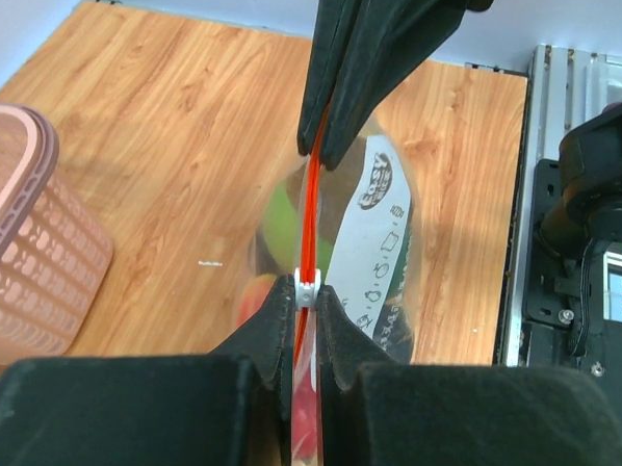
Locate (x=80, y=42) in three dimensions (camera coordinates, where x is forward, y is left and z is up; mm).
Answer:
(626, 358, 296)

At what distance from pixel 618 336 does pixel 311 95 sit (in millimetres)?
411

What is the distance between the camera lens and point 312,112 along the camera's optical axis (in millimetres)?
118

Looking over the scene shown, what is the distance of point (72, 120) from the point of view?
545 millimetres

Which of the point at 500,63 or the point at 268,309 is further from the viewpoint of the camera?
the point at 500,63

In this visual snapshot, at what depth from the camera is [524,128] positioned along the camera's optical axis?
52.1 cm

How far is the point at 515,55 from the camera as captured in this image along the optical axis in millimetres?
603

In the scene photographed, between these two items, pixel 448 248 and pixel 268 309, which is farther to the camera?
pixel 448 248

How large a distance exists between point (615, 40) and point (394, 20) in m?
0.622

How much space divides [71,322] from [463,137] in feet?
1.572

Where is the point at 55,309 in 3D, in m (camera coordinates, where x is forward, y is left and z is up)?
(0.350, 0.224, -0.067)

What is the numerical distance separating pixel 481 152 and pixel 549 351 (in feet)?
0.783

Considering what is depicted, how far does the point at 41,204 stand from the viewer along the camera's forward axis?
30.8cm

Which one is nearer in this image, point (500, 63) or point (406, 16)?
point (406, 16)

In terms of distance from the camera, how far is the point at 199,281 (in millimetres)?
425

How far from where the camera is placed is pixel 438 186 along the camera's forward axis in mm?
470

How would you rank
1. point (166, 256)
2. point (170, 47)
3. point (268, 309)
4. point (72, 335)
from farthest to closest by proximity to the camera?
1. point (170, 47)
2. point (166, 256)
3. point (72, 335)
4. point (268, 309)

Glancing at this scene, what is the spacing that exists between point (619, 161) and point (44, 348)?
0.495 m

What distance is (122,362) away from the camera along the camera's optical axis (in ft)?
0.111

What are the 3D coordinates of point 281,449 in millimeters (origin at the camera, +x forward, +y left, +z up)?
(63, 5, -34)

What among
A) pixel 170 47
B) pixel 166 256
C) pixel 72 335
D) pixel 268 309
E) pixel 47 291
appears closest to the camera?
pixel 268 309

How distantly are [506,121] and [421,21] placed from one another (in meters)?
0.435

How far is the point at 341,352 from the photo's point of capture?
0.271ft
